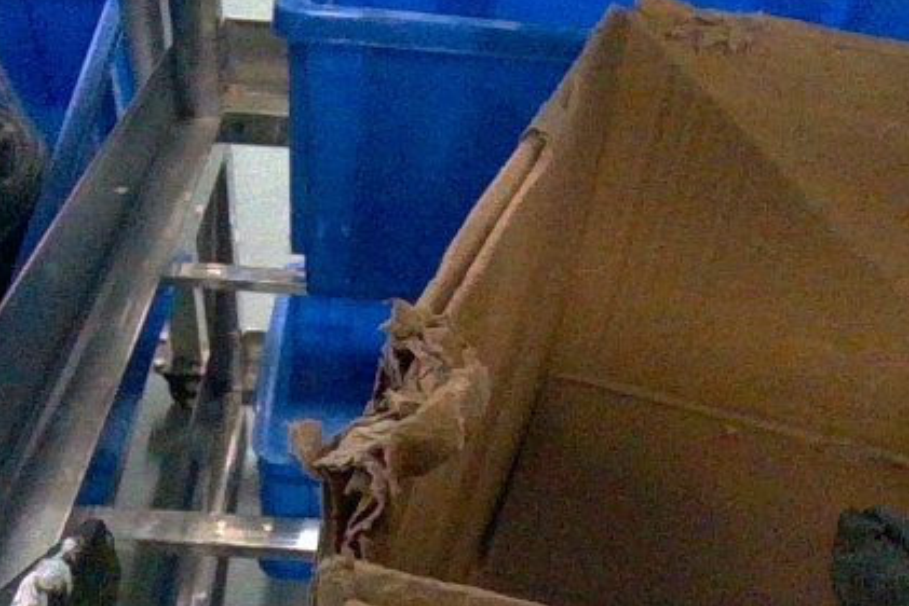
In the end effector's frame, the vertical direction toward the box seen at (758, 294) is down.
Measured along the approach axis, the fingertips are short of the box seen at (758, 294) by 29.3cm.
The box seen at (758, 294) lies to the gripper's right.
